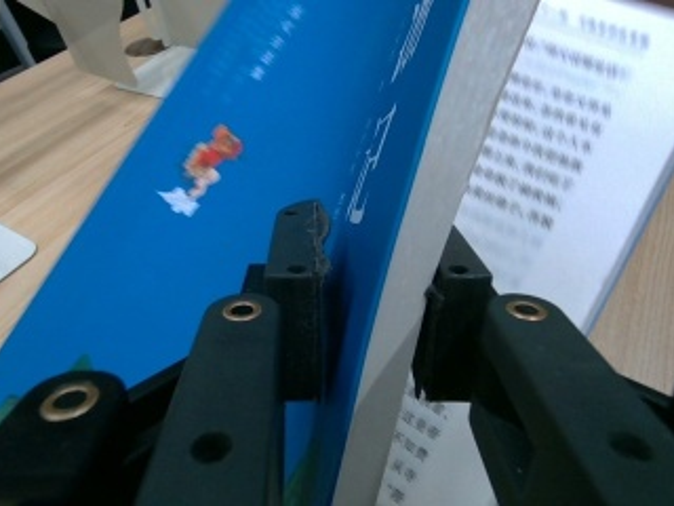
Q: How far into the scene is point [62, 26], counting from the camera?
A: 356 mm
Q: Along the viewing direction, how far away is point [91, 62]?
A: 370 mm
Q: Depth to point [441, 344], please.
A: 81 mm
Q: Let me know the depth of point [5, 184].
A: 314 mm
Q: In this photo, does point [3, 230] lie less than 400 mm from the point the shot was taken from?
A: yes
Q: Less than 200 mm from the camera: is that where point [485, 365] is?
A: yes
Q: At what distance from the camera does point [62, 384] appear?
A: 61 mm
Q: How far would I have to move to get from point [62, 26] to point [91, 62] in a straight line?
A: 31 mm
